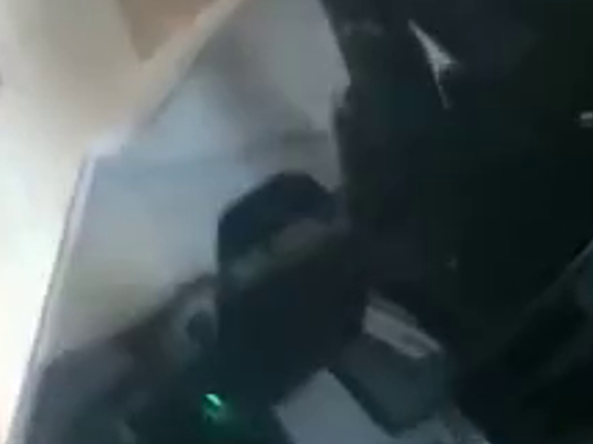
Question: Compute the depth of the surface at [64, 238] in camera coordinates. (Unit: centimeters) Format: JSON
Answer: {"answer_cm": 21.1}

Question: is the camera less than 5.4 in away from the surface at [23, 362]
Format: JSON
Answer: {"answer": false}

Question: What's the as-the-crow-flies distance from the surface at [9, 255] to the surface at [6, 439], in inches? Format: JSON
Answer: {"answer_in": 1.8}

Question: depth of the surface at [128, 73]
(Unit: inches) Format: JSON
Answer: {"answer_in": 8.3}

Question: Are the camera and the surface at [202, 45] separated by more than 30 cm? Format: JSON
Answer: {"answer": false}

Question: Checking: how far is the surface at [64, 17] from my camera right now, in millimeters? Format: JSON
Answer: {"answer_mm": 224}

